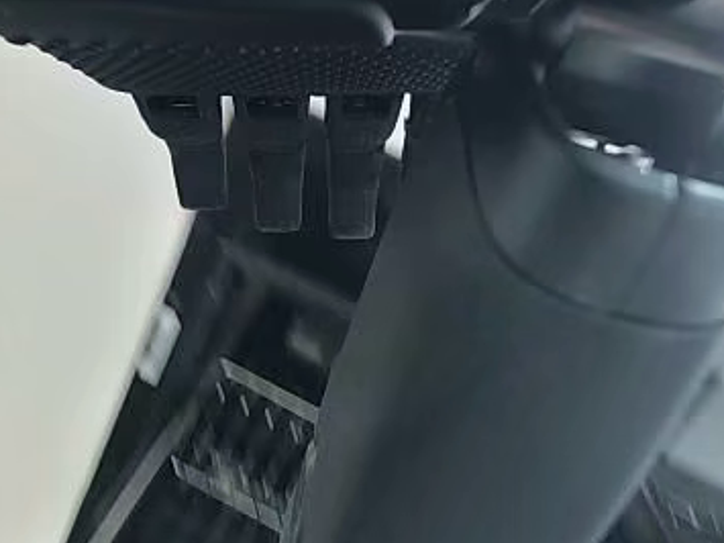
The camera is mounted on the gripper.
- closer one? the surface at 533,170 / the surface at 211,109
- the surface at 533,170
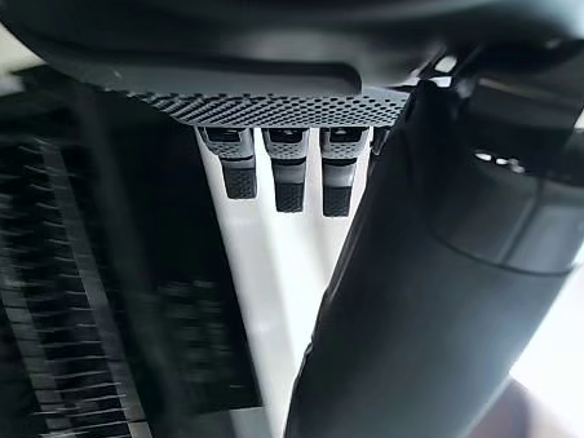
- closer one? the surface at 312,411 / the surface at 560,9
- the surface at 560,9
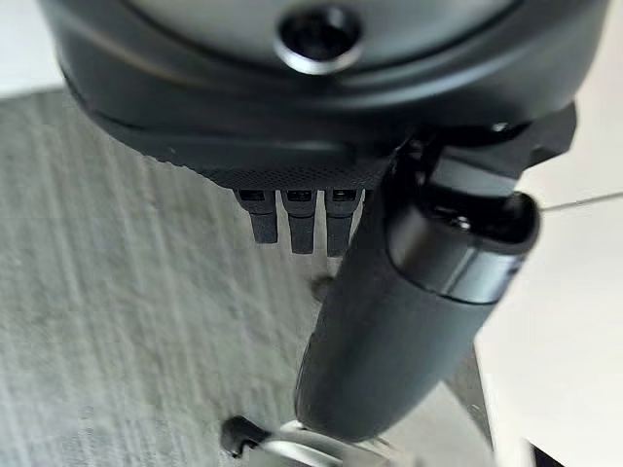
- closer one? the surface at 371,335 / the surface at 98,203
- the surface at 371,335
